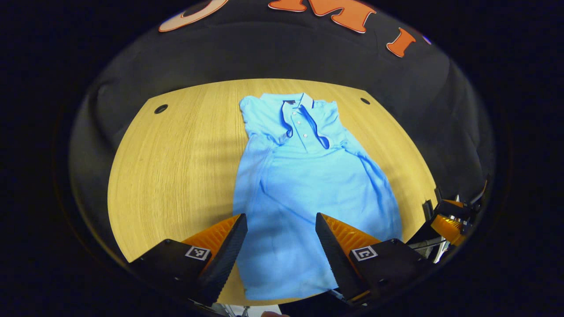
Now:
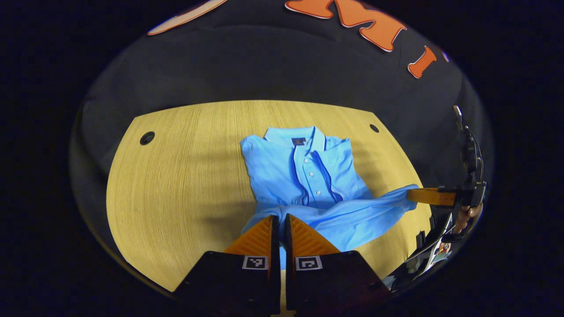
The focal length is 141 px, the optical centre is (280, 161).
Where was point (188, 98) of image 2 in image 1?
[196, 79]
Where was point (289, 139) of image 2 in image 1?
[281, 100]
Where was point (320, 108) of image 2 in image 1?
[312, 84]
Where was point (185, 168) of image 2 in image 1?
[192, 122]
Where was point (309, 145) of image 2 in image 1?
[297, 104]
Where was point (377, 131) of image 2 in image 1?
[368, 103]
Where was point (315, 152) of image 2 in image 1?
[303, 107]
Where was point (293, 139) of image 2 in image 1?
[284, 101]
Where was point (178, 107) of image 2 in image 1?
[187, 87]
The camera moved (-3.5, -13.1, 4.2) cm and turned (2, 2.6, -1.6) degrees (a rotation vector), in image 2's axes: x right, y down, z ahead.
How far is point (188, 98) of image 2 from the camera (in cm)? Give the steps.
In image 1: (196, 79)
Lens distortion: too large to triangulate
Estimated depth ≈ 36.2 cm
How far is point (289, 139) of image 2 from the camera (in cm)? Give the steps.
In image 1: (281, 100)
Lens distortion: too large to triangulate
Estimated depth ≈ 36.8 cm
